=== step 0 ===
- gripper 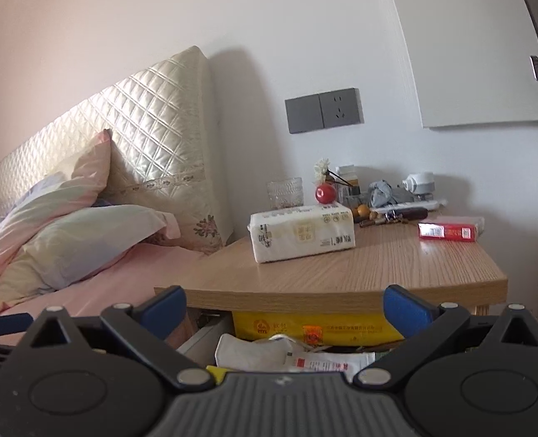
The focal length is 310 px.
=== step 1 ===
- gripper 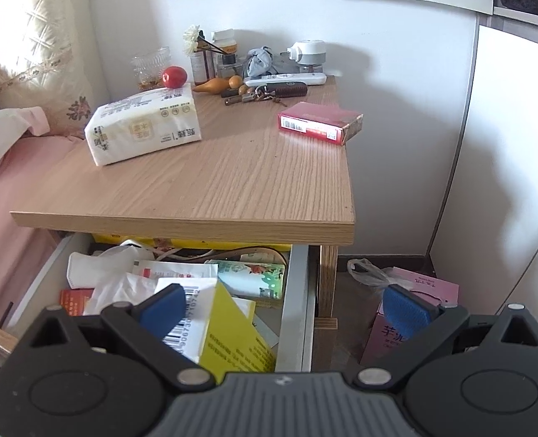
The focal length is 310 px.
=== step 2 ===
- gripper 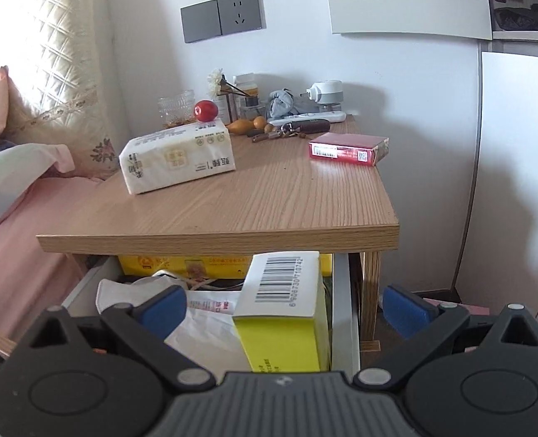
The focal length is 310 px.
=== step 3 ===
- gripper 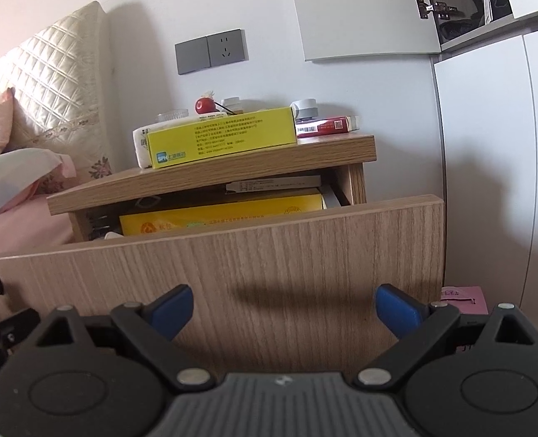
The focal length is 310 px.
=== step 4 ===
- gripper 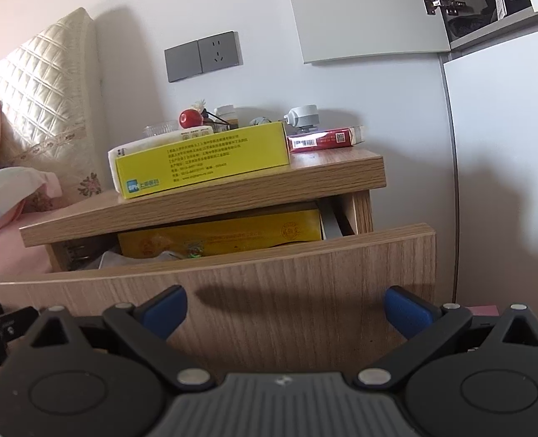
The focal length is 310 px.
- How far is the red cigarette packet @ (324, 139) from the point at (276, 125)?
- around 0.109 m
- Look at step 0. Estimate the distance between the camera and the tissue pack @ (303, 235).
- around 0.389 m
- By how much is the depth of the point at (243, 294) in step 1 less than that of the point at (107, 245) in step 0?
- 0.179 m
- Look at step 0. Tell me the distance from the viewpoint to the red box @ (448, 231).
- around 0.345 m
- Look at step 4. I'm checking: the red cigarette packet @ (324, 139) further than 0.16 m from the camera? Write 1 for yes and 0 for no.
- 1
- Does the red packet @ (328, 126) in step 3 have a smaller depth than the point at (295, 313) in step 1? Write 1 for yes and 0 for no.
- 0
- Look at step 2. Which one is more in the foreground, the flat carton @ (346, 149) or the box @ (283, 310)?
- the box
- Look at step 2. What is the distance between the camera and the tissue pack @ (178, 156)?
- around 0.336 m
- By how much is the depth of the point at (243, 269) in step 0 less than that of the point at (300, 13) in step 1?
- 0.101 m
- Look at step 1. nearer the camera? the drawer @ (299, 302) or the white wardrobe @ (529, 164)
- the drawer
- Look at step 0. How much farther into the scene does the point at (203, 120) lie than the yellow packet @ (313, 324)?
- around 0.339 m
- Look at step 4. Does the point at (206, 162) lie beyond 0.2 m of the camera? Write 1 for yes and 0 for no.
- 1
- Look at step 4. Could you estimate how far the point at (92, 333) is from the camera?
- around 0.079 m
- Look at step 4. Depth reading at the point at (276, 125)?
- around 0.260 m
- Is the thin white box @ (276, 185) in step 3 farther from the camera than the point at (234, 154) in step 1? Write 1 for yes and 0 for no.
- 1
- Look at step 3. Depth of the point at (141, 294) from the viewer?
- around 0.170 m
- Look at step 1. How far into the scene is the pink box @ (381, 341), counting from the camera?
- around 0.547 m
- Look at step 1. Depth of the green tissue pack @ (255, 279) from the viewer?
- around 0.320 m
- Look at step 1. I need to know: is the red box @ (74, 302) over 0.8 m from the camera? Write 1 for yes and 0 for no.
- 0
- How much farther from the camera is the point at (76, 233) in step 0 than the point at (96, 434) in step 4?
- 0.437 m
